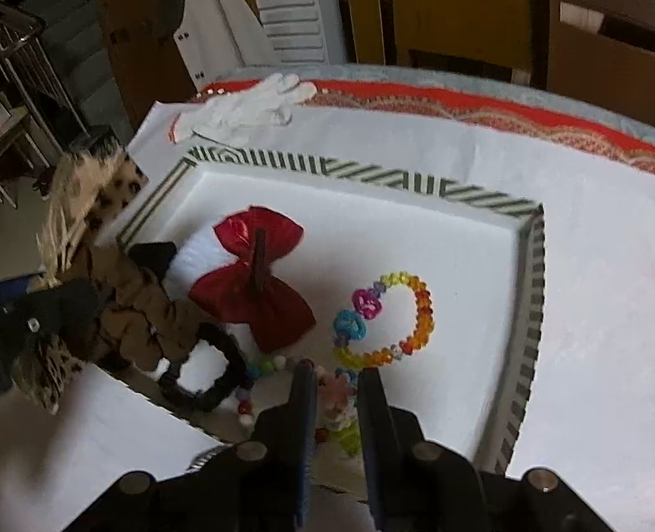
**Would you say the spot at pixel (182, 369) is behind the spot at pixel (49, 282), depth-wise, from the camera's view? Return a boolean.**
true

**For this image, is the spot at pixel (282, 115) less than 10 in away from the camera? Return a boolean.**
false

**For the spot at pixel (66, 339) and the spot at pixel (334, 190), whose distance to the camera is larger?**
the spot at pixel (334, 190)

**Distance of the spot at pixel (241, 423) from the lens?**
approximately 8.7 in

